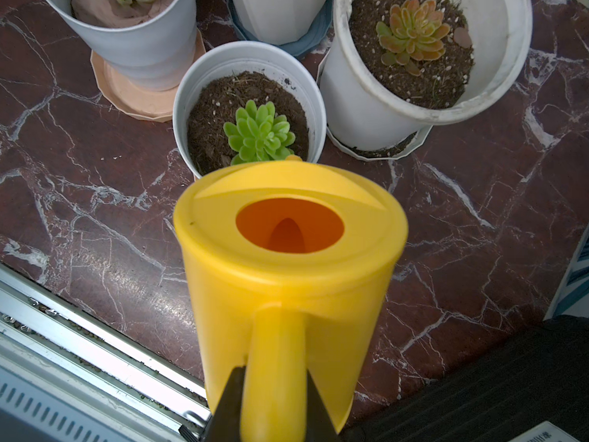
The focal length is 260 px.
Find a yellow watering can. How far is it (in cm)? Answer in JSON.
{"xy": [313, 272], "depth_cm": 7.6}
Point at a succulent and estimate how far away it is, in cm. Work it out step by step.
Location: (414, 33)
Edge pixels: (378, 37), (442, 37)
Span in pixels = 442 − 378 = 64 px
Physical span ≈ 5.8 cm
Distance = focal length × physical span / span in pixels = 260 × 5.8 / 64 = 23.6 cm
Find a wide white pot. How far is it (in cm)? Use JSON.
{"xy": [149, 51], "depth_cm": 24.4}
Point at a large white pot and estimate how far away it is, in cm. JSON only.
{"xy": [243, 55], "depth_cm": 23.7}
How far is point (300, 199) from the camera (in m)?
0.115
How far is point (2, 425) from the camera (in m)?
0.309
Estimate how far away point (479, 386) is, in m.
0.306
